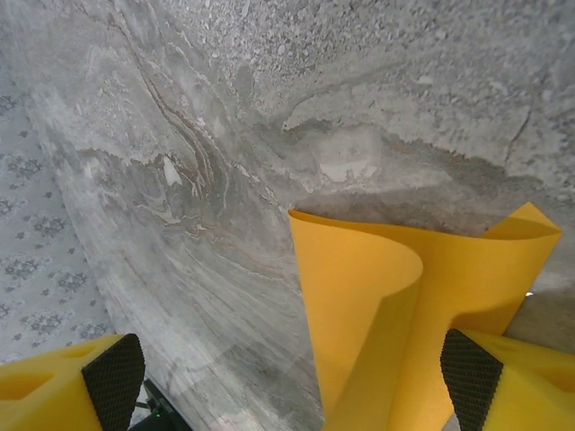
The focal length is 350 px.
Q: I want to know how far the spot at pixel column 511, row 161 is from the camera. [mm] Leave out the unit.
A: 70
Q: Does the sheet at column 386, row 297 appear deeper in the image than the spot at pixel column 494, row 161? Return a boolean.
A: true
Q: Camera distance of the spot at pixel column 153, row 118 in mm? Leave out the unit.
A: 198
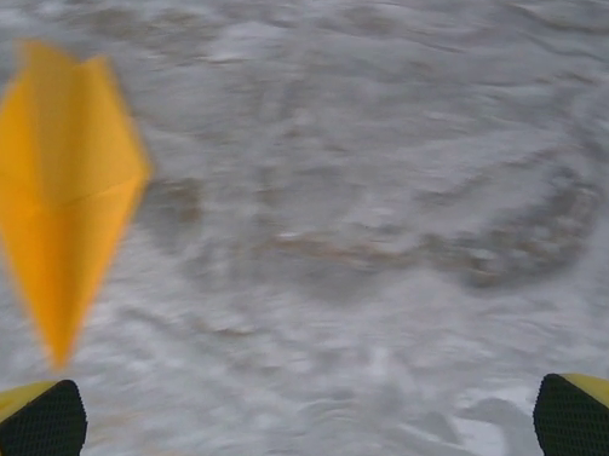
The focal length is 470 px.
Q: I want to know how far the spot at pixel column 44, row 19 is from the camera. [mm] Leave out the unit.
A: 337
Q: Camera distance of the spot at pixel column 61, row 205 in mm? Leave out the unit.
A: 296
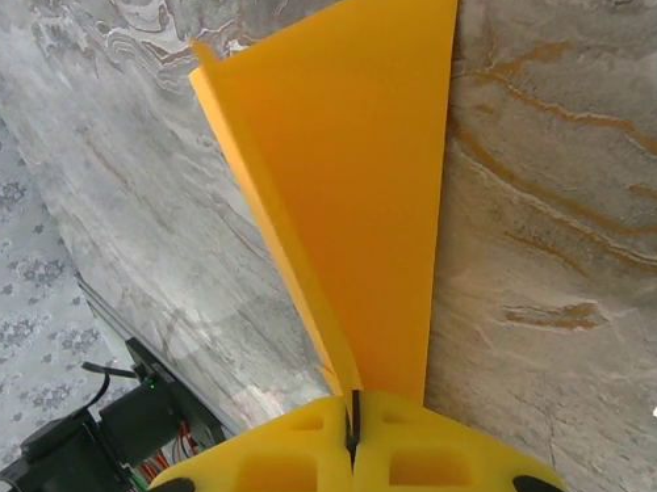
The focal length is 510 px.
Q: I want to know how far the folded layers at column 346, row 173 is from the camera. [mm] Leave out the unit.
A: 95
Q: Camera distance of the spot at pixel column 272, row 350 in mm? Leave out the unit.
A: 254
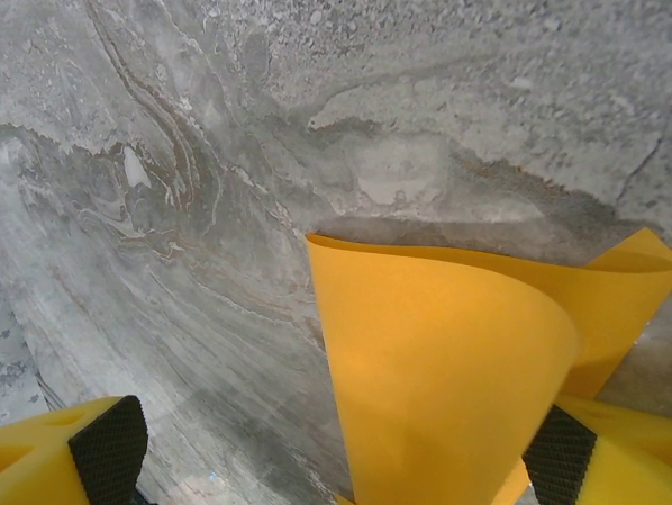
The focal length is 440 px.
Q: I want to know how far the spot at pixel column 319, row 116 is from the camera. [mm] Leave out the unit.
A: 106
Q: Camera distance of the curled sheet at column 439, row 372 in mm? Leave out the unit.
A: 103
